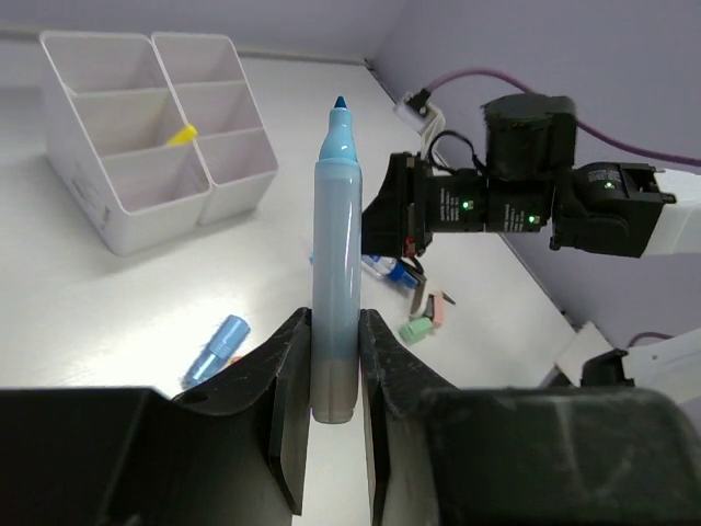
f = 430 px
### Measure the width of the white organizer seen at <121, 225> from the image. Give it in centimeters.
21.8 cm

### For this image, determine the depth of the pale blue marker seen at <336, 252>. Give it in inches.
5.0 in

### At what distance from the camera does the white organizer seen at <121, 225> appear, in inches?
15.0 in

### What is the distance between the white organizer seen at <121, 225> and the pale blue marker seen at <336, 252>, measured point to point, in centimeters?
32.5 cm

